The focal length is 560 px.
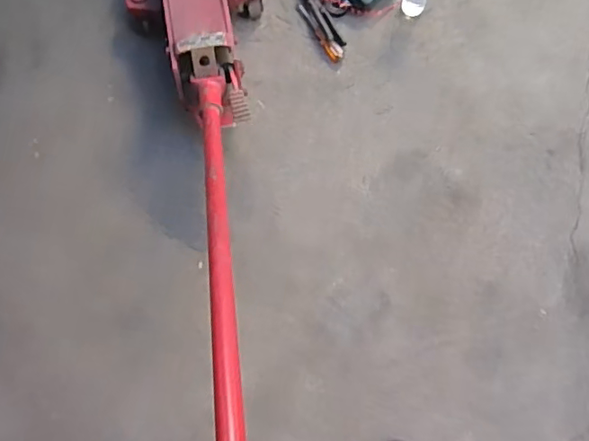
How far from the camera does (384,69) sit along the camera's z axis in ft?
4.466

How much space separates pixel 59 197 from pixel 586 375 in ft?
3.941

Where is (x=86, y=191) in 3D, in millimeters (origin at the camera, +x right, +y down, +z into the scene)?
(-466, -70, 1274)

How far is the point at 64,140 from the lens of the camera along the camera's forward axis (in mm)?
1303

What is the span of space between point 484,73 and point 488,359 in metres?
0.658

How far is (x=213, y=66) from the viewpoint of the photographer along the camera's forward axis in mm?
1184

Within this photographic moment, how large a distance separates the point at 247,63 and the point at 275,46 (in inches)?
3.31

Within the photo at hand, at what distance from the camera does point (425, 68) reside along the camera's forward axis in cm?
134.9

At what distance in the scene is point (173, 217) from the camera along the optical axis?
4.082 ft

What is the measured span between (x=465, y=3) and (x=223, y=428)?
122.2cm

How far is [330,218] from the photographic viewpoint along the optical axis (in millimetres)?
1279

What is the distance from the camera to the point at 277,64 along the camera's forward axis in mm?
1376

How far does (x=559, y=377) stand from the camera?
47.66 inches

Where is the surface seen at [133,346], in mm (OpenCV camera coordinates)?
(-334, 254, 1220)

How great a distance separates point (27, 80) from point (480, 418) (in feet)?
4.163

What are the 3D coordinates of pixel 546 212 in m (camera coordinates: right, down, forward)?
(0.580, -0.023, 1.287)

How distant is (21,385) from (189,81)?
0.703m

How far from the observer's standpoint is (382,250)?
126.8 cm
